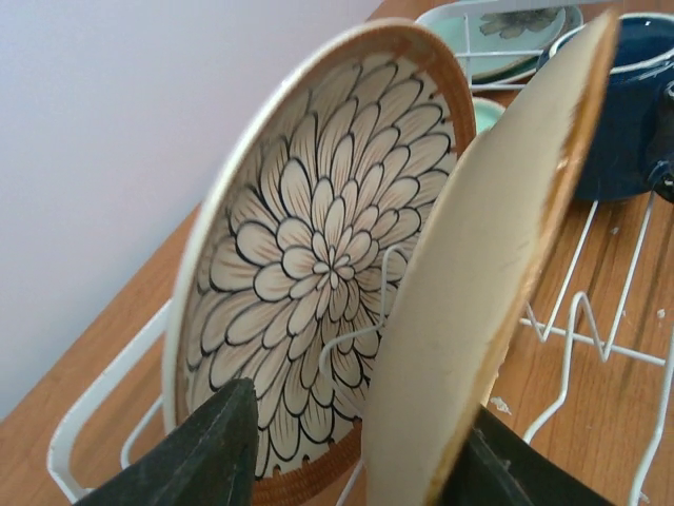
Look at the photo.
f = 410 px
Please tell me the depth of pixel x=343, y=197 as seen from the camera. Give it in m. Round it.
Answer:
0.19 m
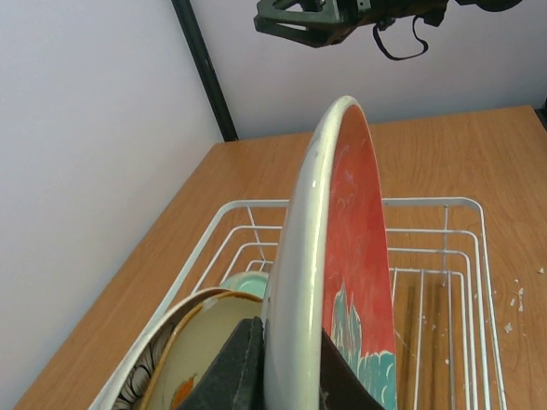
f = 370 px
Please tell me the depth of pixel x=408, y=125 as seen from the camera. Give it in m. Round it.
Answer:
0.76 m
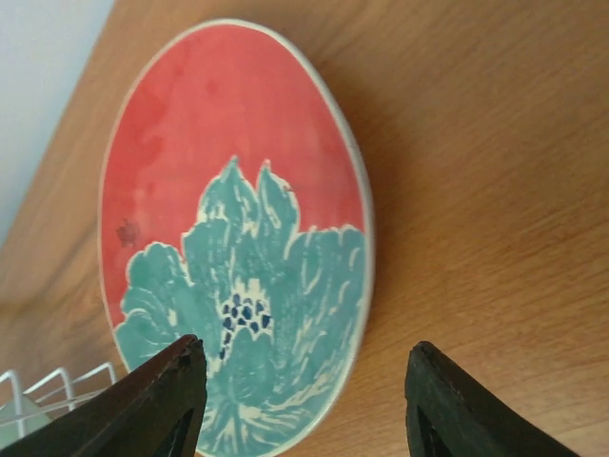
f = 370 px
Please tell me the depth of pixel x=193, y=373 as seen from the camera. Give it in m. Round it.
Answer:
0.08 m
